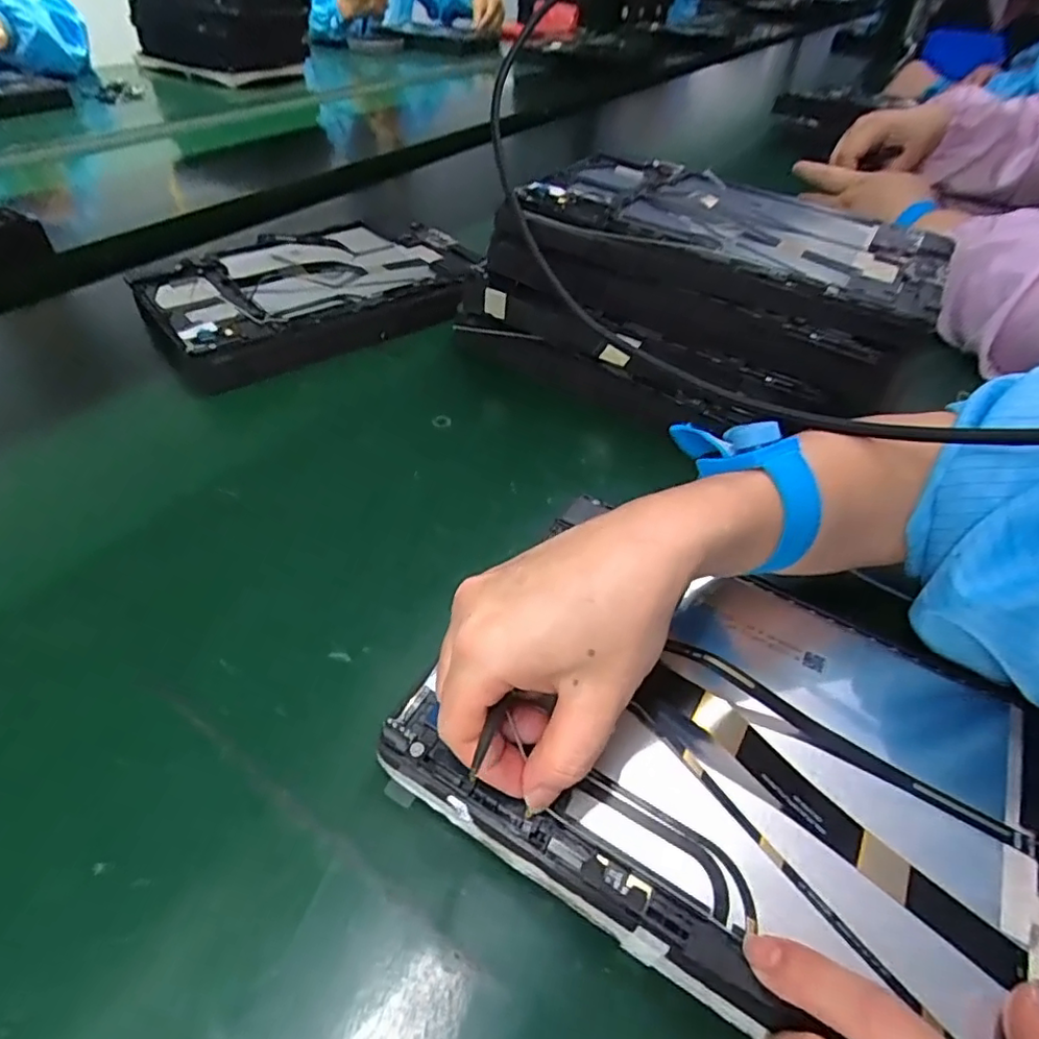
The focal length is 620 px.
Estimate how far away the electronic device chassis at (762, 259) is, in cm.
37.7
